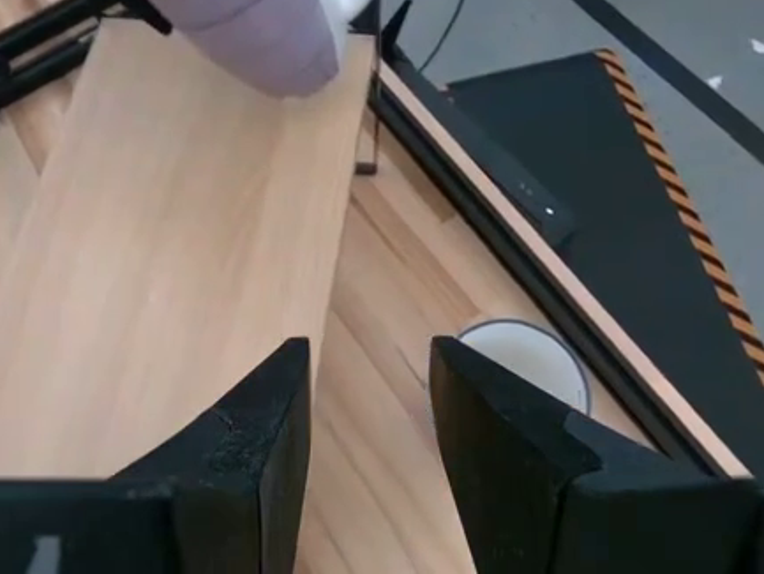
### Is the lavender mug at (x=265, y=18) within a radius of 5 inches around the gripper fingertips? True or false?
False.

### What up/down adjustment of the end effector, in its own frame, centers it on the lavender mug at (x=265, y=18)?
2.6 inches up.

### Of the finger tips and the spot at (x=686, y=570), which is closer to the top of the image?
The finger tips.

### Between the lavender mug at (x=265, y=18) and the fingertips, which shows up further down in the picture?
The fingertips.

